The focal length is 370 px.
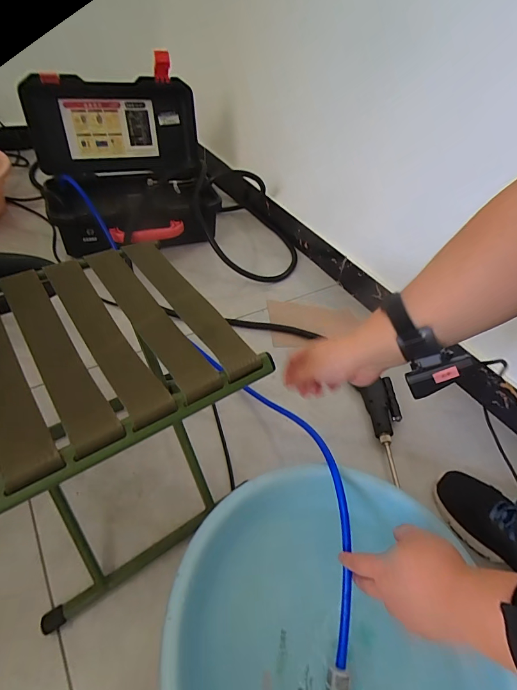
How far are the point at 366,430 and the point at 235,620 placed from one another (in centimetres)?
37.6

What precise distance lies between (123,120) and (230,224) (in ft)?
1.248

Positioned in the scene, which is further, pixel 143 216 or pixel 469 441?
pixel 143 216

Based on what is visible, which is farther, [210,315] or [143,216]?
[143,216]

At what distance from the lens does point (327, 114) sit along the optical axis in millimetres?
460

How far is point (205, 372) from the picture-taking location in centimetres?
33.3

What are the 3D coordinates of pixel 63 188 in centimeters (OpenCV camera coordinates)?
(-46.8, -37.6, 88.3)

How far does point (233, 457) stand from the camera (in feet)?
2.020

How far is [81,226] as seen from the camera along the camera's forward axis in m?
0.858

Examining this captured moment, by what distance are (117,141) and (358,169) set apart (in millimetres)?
724

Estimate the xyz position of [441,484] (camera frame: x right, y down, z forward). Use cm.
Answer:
(29.4, 22.5, 59.1)

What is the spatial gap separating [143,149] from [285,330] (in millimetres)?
650

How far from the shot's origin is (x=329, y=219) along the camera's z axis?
2.682ft

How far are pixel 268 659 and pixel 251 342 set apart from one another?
1.750 feet

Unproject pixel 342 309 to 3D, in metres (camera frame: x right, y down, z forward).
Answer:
(0.202, -0.085, 0.883)

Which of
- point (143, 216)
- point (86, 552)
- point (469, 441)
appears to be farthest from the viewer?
point (143, 216)

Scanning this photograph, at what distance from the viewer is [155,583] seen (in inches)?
18.24

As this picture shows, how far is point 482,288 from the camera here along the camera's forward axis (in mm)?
334

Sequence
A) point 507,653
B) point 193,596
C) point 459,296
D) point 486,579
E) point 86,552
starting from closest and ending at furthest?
point 507,653 < point 486,579 < point 459,296 < point 193,596 < point 86,552

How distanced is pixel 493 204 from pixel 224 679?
1.719 ft

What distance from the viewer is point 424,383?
1.299 feet

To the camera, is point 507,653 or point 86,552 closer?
point 507,653

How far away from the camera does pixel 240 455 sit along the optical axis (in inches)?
24.42
